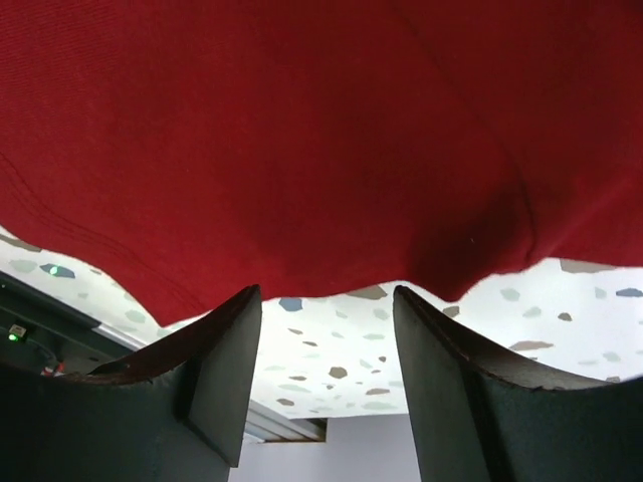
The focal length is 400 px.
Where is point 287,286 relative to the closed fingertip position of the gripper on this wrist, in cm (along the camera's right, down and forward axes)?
(-1.7, 0.0, 2.9)

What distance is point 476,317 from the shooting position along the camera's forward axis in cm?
18.8

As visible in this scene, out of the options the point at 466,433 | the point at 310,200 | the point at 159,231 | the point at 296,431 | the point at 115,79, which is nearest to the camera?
the point at 466,433

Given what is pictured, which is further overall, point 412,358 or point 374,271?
point 374,271

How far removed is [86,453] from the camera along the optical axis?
49 mm

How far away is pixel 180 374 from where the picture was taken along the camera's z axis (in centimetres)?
7.0

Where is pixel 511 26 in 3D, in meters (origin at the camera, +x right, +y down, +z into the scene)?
(0.040, -0.048, 0.086)

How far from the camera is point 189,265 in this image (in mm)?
177

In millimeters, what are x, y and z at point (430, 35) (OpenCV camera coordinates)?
(23, -48, 89)

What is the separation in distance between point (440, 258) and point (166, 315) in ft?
0.470

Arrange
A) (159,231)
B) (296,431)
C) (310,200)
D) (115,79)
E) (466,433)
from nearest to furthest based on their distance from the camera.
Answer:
(466,433) < (115,79) < (310,200) < (159,231) < (296,431)

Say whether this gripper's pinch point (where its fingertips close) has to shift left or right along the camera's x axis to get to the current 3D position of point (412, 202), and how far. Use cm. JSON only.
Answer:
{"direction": "right", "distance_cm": 2.9}

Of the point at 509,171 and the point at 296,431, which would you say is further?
the point at 296,431

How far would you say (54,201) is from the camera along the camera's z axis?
14.9 cm

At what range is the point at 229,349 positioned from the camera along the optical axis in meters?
0.101

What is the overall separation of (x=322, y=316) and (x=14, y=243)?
0.144 m

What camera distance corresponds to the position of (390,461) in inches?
14.02

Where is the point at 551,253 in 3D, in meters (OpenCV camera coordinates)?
(0.080, 0.002, 0.141)

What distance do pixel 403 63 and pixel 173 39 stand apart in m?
0.056

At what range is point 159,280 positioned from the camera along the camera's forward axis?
186 millimetres

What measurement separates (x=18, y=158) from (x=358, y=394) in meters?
0.247

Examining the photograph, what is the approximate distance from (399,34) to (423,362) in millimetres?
79

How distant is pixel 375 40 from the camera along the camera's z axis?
0.091m

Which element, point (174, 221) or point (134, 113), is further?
point (174, 221)

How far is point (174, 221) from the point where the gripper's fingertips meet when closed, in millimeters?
65

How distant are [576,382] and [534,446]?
18mm

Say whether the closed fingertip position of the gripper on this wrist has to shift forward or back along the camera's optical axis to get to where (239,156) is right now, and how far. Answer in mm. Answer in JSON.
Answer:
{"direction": "back", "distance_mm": 26}
